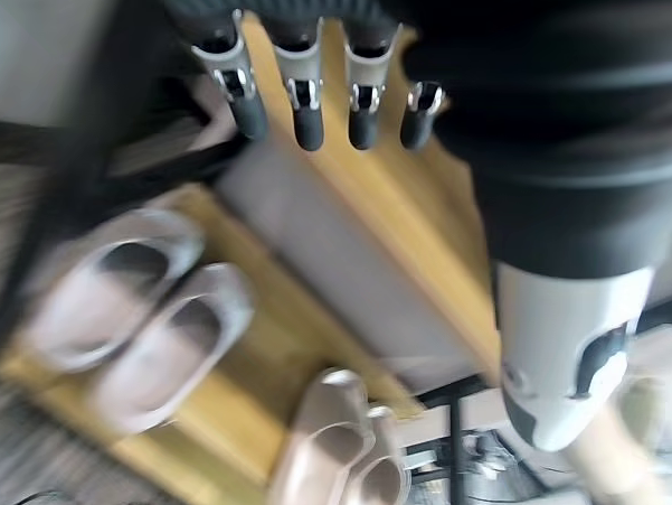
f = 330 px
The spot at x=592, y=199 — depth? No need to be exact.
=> 0.06 m
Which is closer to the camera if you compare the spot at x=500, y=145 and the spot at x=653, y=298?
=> The spot at x=500, y=145
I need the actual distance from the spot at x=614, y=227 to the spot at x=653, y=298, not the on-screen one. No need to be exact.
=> 0.49 m
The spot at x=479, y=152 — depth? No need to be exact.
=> 0.06 m
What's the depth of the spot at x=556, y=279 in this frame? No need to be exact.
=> 0.07 m
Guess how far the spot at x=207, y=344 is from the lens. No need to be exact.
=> 0.40 m
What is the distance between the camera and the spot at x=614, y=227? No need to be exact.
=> 0.06 m
